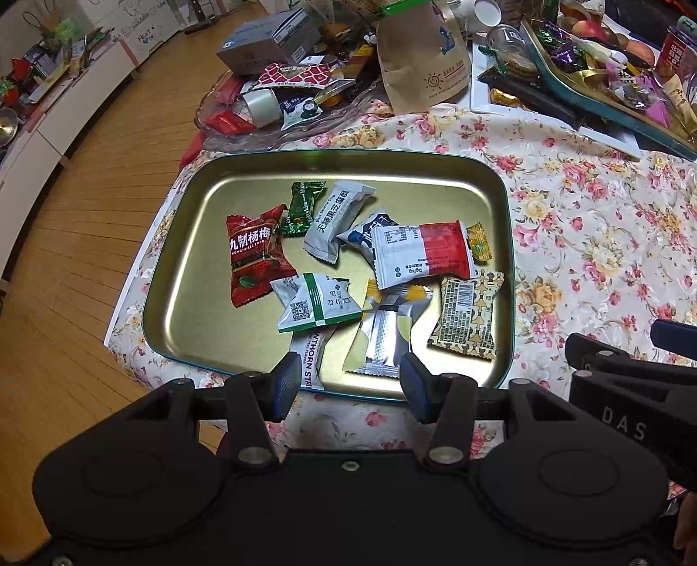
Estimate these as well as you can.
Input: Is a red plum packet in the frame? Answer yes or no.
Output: Yes.
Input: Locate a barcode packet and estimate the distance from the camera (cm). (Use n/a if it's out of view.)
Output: (x=469, y=318), 22.0 centimeters
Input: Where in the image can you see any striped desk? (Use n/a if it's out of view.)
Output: n/a
